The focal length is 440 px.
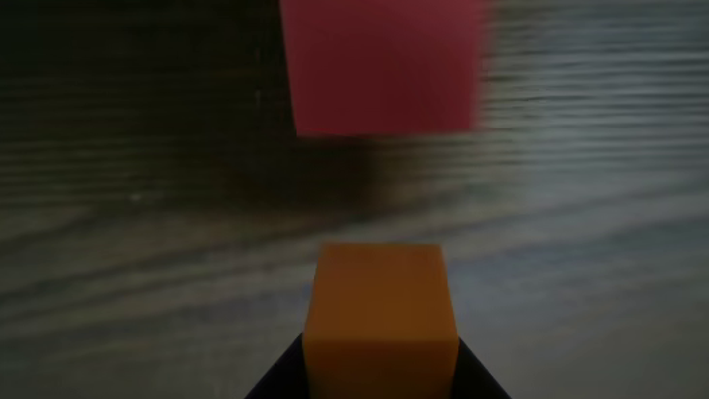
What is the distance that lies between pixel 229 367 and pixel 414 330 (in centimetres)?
10.8

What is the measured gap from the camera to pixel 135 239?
136mm

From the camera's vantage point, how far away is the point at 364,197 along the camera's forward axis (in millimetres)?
127

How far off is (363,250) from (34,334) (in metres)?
0.13

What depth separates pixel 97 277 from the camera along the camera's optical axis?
5.66 inches

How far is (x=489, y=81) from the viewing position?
11.0cm

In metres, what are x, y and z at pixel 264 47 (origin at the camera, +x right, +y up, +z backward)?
(-0.022, 0.037, -0.108)

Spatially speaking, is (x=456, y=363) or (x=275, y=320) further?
(x=275, y=320)

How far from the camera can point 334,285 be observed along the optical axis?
89 millimetres

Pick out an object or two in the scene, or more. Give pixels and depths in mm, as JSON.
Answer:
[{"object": "orange cube", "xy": [380, 312], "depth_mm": 82}, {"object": "wooden table", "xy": [653, 227], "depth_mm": 127}, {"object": "pink cube", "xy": [383, 42], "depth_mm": 56}]

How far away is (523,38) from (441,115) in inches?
2.33

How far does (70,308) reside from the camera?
0.494 ft

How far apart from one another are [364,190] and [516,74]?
2.00 inches

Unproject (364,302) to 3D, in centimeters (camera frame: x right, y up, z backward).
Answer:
(0.2, -2.0, -8.5)

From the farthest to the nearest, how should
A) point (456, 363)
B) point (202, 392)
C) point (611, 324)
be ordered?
point (202, 392) → point (611, 324) → point (456, 363)

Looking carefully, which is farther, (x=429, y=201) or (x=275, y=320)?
(x=275, y=320)

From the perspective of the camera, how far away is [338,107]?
60mm

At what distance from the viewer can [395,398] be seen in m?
0.08
